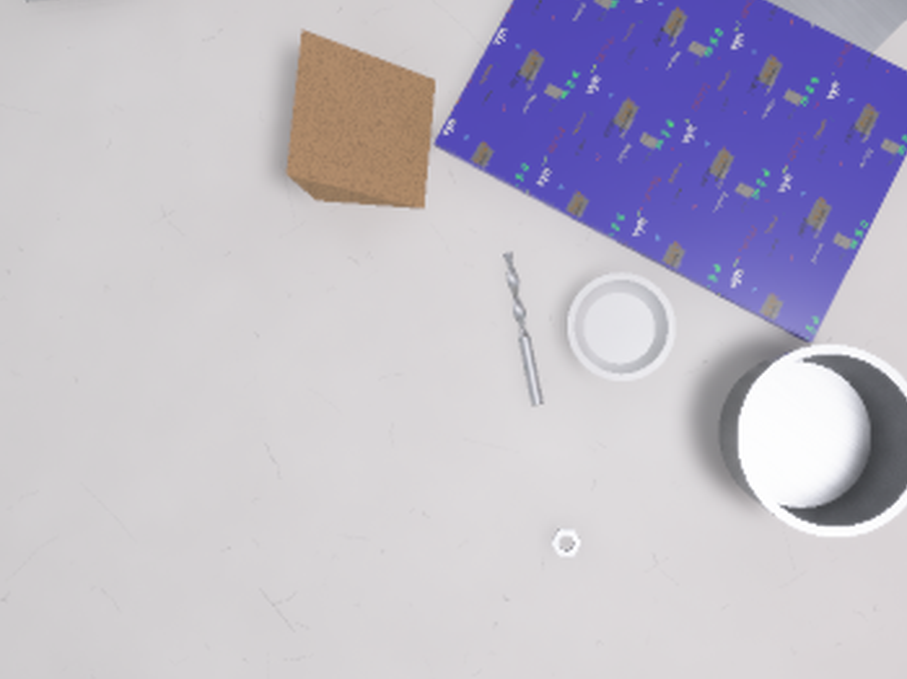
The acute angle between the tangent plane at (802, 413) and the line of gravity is 90°.
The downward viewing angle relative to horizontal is 85°.
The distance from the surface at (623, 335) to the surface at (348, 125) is 180 millimetres.
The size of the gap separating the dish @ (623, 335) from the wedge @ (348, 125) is 96 millimetres.
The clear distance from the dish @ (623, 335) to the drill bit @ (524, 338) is 21 millimetres.
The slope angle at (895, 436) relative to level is 88°.
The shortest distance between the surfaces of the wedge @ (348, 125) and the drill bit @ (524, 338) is 49 millimetres.
